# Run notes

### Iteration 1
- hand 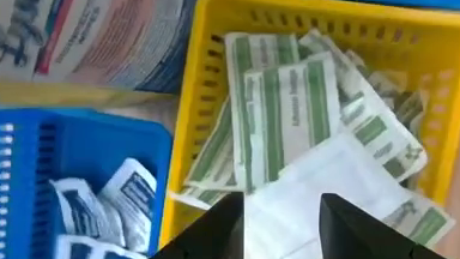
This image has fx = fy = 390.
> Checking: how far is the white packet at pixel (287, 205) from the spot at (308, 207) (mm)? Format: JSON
{"answer_mm": 9}

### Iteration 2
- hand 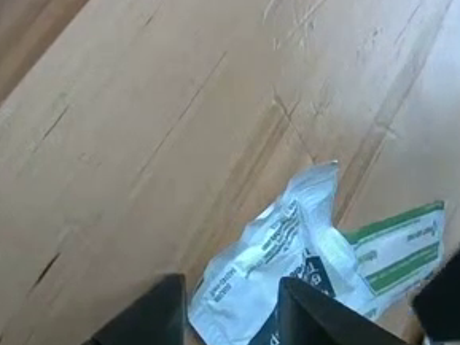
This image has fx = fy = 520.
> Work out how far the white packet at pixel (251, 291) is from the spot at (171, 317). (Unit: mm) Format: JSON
{"answer_mm": 38}
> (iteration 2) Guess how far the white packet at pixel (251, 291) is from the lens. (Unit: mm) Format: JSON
{"answer_mm": 119}
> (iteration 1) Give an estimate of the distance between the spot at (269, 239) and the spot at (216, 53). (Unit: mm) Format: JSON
{"answer_mm": 87}

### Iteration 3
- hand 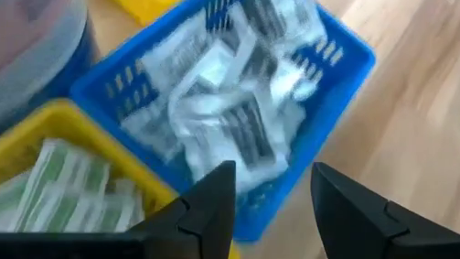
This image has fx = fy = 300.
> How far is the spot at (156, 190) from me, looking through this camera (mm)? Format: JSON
{"answer_mm": 135}
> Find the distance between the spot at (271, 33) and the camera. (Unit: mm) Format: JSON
{"answer_mm": 200}

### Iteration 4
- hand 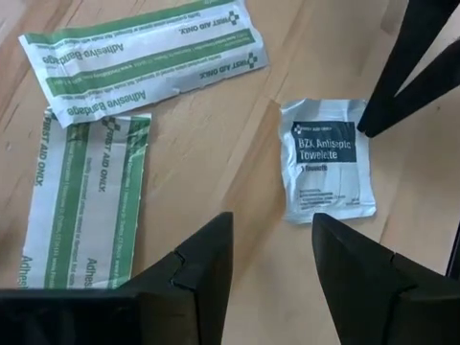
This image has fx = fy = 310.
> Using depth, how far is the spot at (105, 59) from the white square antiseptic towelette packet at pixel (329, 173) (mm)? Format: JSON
{"answer_mm": 102}
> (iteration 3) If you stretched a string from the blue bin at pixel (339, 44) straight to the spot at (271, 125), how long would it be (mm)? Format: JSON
{"answer_mm": 84}

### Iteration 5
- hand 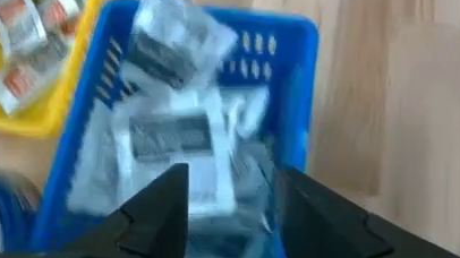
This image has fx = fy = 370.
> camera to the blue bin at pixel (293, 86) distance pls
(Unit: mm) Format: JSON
{"answer_mm": 186}
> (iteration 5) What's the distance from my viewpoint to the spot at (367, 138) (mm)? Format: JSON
{"answer_mm": 226}
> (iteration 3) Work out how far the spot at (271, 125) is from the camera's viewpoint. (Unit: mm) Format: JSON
{"answer_mm": 168}
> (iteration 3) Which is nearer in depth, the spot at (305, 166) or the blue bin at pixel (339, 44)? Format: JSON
{"answer": "spot at (305, 166)"}
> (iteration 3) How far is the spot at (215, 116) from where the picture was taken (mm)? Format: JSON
{"answer_mm": 160}
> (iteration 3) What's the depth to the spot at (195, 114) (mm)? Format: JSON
{"answer_mm": 164}
